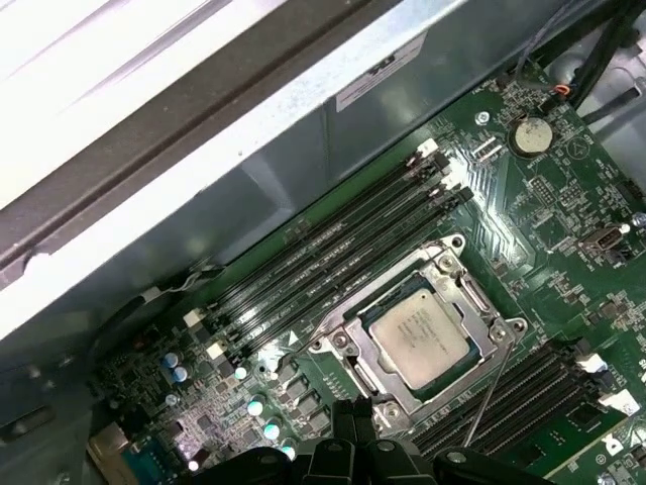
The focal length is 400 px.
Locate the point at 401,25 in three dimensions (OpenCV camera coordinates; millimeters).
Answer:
(14, -40, 71)

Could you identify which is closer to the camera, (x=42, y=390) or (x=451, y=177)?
(x=42, y=390)

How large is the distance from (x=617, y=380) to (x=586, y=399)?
0.97 inches

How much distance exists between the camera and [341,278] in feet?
0.703

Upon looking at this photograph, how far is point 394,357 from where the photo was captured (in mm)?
208

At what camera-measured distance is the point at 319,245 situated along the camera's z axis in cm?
21.6

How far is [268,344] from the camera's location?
21.7cm

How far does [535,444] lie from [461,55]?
0.615ft

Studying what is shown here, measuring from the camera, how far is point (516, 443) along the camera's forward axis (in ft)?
0.682

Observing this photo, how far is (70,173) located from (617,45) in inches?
11.04

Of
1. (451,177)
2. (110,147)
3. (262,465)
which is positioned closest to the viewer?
(110,147)

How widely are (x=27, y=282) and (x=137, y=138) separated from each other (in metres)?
0.033

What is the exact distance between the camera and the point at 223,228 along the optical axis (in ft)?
0.543

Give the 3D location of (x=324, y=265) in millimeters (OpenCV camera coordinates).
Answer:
(2, 9, 215)

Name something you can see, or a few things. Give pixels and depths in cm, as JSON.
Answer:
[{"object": "thin lever rod", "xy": [485, 399], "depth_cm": 20.7}]

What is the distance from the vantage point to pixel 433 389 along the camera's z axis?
21.2 cm

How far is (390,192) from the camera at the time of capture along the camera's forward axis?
0.711 feet

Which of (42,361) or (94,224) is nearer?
(94,224)
